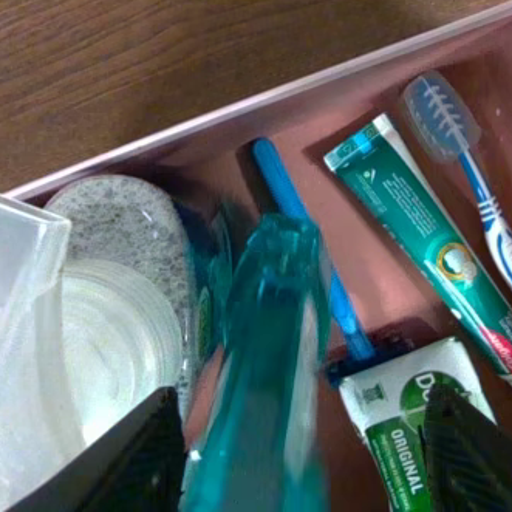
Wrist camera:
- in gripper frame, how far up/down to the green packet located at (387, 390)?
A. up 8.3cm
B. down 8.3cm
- B
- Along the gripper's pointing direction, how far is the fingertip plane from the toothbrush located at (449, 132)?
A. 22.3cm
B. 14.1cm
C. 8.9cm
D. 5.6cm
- B
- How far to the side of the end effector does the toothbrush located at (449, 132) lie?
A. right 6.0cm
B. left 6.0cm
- A
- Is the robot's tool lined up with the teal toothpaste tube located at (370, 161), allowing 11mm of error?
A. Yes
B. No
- B
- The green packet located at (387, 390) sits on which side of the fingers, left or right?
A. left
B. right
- B
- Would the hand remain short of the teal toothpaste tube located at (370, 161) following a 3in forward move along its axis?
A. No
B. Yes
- B
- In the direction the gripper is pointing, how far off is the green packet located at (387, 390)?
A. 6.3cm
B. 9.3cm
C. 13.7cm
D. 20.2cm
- B
